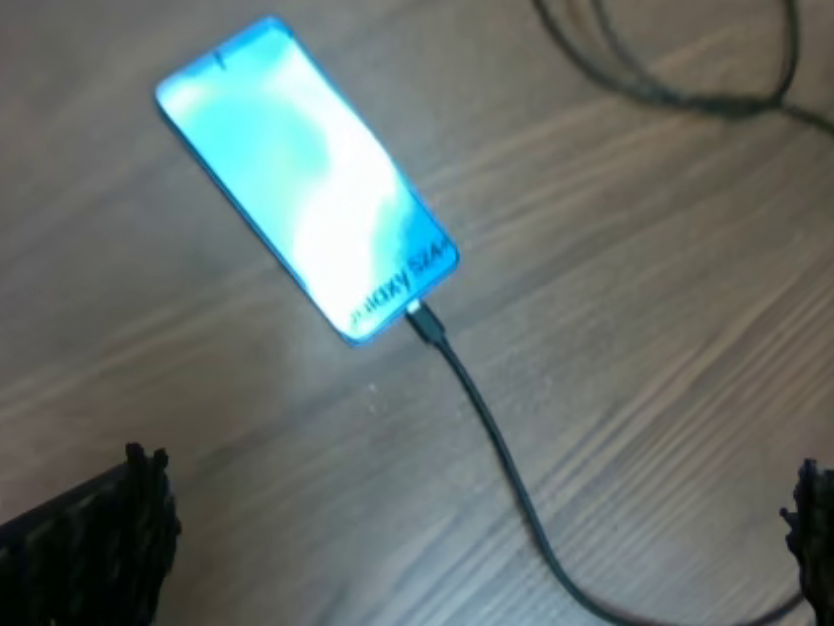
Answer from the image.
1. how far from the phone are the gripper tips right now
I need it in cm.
26.6 centimeters
